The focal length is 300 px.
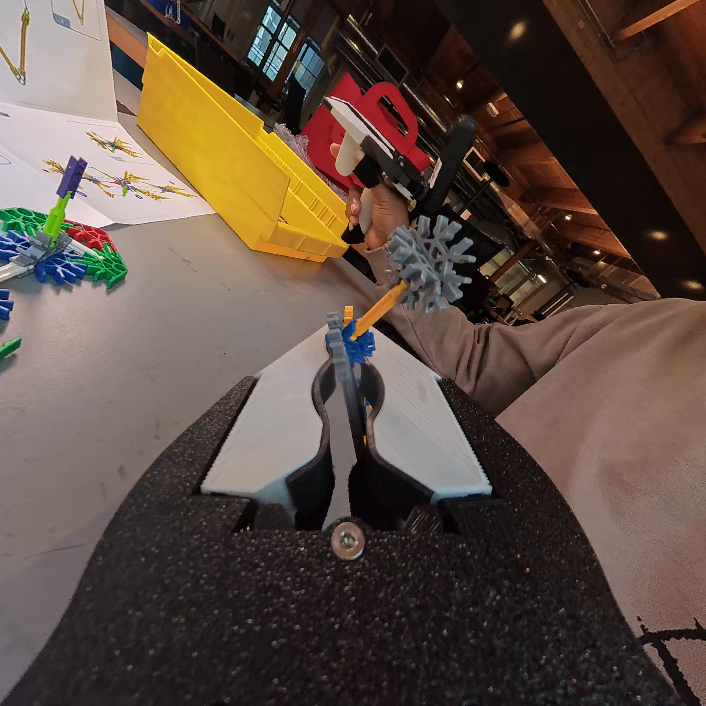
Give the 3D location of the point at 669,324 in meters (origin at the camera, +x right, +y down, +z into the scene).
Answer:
(0.315, -0.028, 0.295)

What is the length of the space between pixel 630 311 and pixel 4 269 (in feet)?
1.737

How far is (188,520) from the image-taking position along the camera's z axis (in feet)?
0.192

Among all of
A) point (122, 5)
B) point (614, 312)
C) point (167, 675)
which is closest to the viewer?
point (167, 675)

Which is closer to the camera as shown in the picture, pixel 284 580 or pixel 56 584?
pixel 284 580

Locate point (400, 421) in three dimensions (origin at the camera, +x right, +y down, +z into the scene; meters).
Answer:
(0.013, 0.019, 0.081)

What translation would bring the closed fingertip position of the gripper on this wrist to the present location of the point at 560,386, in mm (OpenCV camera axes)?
(225, 51, 168)

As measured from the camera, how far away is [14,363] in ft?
0.434

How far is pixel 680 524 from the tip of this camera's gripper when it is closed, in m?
0.251

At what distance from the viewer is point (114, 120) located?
354 mm

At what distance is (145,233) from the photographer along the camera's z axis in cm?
26.1

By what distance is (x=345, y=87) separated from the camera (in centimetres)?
81.5

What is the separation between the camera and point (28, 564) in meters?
0.097

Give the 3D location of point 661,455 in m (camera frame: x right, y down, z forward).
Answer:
(0.233, 0.078, 0.224)

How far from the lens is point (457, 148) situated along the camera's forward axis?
0.360 metres

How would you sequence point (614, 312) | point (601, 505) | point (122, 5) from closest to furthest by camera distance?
point (601, 505), point (614, 312), point (122, 5)

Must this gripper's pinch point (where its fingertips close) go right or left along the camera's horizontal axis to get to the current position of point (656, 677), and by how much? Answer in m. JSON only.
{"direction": "right", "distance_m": 0.043}

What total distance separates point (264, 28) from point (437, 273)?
6856mm

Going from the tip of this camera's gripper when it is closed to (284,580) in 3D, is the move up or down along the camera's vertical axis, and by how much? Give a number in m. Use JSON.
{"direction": "down", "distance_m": 0.051}

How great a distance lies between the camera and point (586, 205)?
4675 mm

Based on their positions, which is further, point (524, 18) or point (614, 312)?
point (524, 18)

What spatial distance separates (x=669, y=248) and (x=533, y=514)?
17.937ft

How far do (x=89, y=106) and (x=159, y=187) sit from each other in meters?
0.105

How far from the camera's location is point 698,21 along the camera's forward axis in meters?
2.391

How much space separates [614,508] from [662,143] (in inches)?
189.37
